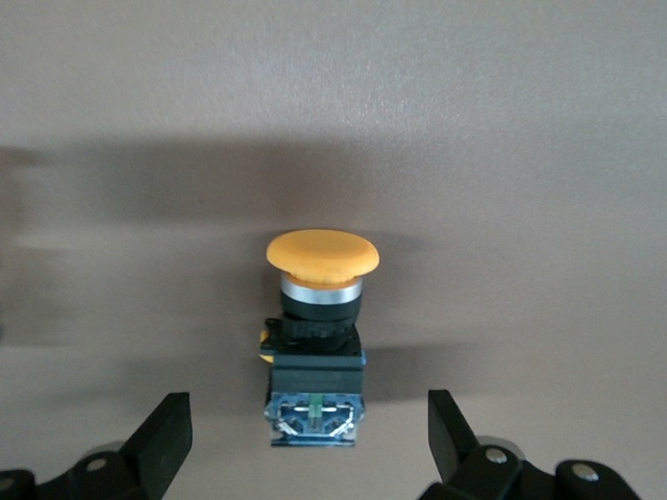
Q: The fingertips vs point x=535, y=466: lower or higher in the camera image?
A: higher
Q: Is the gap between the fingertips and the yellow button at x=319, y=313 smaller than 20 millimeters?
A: no
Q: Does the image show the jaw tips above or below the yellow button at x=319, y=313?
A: below
